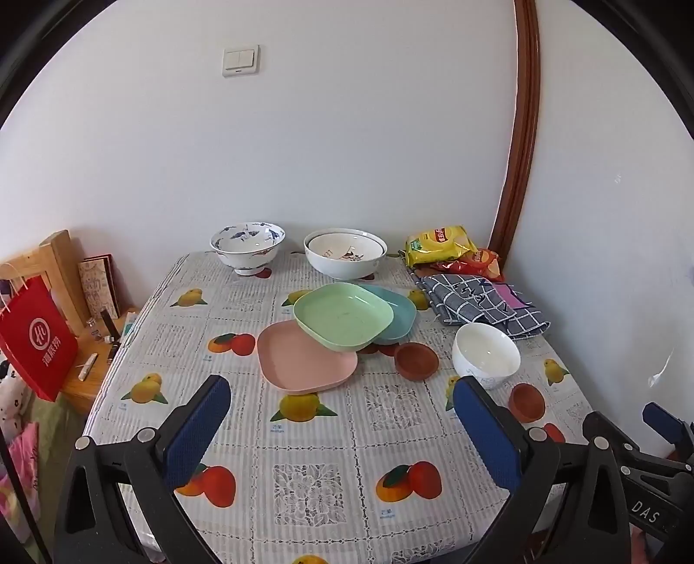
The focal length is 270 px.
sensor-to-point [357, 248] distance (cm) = 68.3
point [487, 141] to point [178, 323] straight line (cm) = 91.4
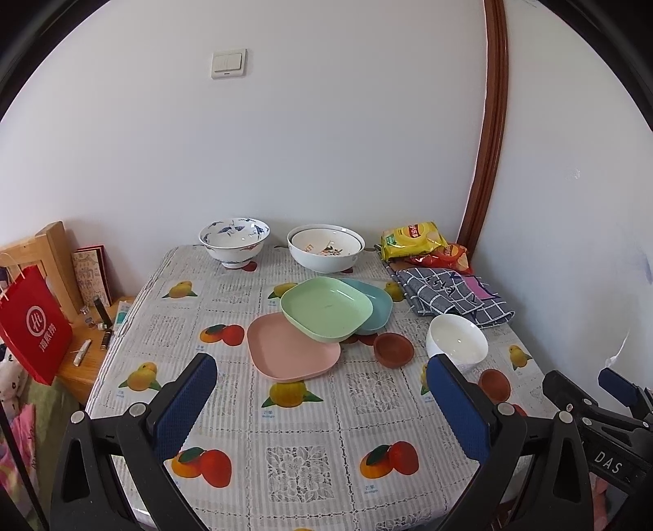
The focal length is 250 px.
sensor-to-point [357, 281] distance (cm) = 54.7
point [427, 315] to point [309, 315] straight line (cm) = 25.9
